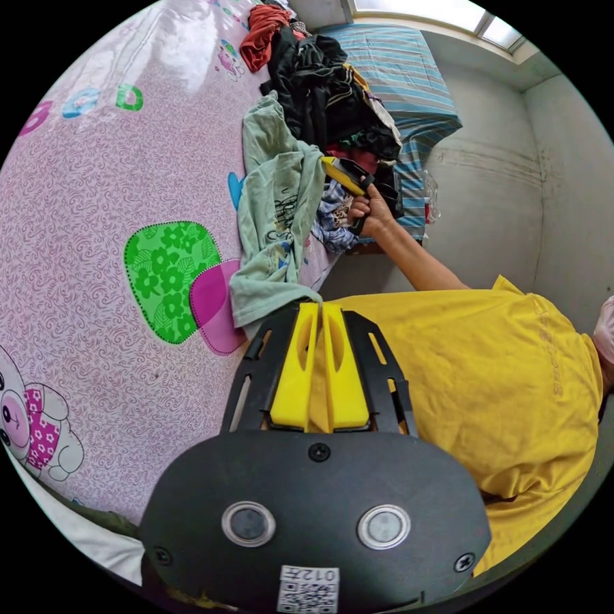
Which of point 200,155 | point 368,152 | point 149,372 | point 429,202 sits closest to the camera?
point 149,372

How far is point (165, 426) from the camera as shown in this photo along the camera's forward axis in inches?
7.75

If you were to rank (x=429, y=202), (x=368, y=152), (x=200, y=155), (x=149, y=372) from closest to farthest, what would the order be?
(x=149, y=372) < (x=200, y=155) < (x=368, y=152) < (x=429, y=202)

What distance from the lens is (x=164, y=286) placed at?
222 millimetres

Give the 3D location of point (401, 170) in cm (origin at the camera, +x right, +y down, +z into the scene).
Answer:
(80.7, -117.2, 127.7)

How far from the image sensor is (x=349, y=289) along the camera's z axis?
2.709 m

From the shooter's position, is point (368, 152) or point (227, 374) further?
point (368, 152)

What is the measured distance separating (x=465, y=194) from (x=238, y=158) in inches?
103.68

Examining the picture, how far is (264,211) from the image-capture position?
413 millimetres

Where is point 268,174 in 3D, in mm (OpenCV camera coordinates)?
(-98, -333, 413)

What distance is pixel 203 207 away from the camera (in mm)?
283

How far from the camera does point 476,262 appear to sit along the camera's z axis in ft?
6.272

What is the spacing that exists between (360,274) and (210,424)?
2.544 metres

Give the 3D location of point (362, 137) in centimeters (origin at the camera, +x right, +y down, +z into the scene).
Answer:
(33.0, -102.4, 85.5)

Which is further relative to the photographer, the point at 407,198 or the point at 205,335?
the point at 407,198

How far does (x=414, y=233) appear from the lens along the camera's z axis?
59.37 inches

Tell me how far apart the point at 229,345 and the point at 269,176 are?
0.412m

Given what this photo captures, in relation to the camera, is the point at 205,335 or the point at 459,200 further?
the point at 459,200

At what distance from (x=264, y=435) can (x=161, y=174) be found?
13.22 inches

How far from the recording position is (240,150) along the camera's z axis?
0.352 metres

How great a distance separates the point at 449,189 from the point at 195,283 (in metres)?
2.714

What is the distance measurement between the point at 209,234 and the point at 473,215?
281.6 centimetres

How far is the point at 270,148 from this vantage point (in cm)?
41.2
